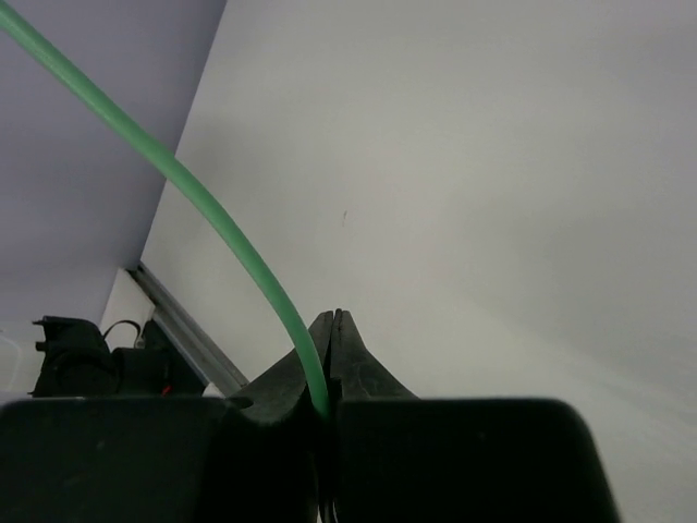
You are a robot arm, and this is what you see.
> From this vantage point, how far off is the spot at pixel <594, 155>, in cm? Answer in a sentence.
It's about 23.9 cm away.
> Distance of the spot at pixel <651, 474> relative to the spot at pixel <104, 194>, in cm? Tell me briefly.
Straight line: 77.4 cm.
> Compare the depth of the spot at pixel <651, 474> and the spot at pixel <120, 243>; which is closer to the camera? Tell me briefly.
The spot at pixel <651, 474>.
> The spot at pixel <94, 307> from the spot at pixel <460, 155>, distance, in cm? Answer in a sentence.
The distance is about 71.1 cm.
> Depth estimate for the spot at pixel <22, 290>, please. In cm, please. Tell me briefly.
Roughly 67.8 cm.
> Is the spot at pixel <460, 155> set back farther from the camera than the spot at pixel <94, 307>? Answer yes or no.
No
